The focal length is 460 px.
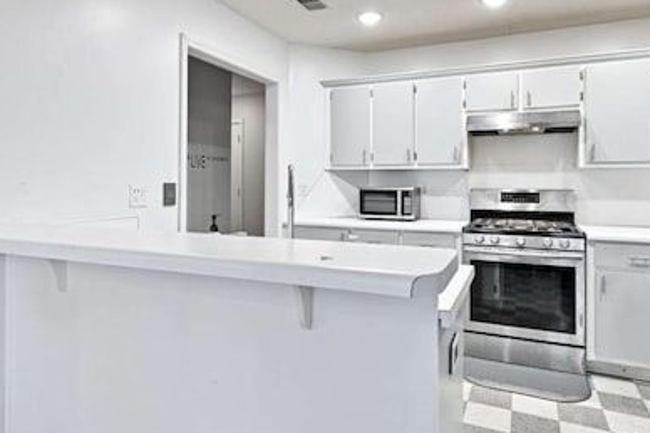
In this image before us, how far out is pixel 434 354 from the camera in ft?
3.69

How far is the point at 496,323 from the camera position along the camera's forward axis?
3.24 m

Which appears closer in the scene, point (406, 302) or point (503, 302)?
point (406, 302)

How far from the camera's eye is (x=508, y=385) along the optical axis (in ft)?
9.50

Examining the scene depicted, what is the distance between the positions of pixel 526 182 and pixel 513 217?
302mm

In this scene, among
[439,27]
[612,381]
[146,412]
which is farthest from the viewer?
[439,27]

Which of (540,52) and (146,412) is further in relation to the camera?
(540,52)

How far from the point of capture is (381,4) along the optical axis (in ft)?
10.1

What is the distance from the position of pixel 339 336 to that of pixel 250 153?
4.21 m

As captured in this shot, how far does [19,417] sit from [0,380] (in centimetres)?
16

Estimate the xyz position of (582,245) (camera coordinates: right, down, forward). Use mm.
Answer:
(1662, 182, 2994)

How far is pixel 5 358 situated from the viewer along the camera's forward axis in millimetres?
1858

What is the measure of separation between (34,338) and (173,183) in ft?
3.74

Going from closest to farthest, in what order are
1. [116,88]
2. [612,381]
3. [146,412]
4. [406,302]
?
1. [406,302]
2. [146,412]
3. [116,88]
4. [612,381]

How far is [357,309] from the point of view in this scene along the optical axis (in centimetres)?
121

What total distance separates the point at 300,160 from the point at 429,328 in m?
3.01

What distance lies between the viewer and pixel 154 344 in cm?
151

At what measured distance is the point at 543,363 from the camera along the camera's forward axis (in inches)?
123

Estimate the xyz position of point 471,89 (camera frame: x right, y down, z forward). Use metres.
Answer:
(1.14, -0.99, 3.55)

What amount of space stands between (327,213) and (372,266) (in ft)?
10.6

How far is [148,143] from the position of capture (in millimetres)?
2505

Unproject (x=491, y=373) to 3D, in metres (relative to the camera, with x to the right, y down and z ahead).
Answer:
(1.09, 1.01, 3.07)
